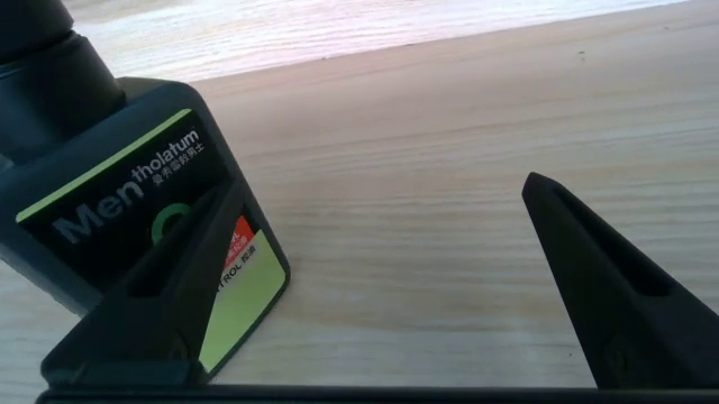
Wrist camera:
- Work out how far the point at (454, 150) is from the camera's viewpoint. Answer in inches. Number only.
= 8.4
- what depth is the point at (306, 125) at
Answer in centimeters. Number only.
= 27.0
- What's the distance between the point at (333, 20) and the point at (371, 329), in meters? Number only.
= 0.286
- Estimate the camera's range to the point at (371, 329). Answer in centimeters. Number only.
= 14.6
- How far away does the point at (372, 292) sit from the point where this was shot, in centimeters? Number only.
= 15.8
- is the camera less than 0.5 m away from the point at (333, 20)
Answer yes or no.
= yes
